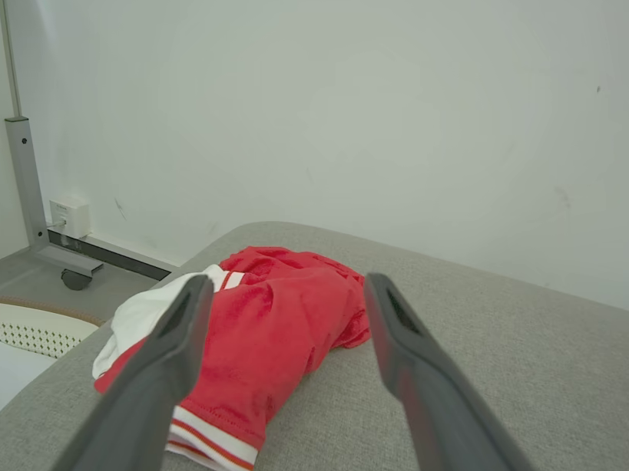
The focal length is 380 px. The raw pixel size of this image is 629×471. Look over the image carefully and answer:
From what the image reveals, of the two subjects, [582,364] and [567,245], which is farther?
[567,245]

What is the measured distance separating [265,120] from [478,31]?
36.6 cm

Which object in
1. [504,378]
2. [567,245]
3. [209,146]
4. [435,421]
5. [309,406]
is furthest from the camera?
[209,146]

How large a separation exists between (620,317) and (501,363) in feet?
0.68

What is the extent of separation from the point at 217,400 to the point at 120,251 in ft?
2.79

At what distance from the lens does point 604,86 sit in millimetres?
559

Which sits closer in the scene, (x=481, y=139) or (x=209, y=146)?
(x=481, y=139)

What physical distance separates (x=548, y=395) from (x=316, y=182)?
1.688 feet

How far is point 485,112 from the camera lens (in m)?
0.61

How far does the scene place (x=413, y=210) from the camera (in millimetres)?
695

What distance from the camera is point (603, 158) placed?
1.952 ft

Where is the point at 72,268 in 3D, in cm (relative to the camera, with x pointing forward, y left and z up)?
(81.4, 55.5, -7.8)

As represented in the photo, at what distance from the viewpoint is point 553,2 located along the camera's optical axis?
535 millimetres

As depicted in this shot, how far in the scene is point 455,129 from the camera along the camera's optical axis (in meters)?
0.63

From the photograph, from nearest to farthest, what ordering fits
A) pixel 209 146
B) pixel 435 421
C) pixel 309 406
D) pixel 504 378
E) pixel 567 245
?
pixel 435 421
pixel 309 406
pixel 504 378
pixel 567 245
pixel 209 146

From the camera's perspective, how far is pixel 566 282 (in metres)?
0.68

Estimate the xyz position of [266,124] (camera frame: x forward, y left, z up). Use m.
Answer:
(0.701, 0.092, 0.207)

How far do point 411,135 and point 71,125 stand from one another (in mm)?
742

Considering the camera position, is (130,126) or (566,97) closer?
(566,97)

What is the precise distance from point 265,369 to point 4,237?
2.821ft

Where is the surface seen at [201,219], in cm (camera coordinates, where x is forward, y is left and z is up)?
(81.9, 25.2, 3.4)

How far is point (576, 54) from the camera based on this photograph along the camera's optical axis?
0.55m

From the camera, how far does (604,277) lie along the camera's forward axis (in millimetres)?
661
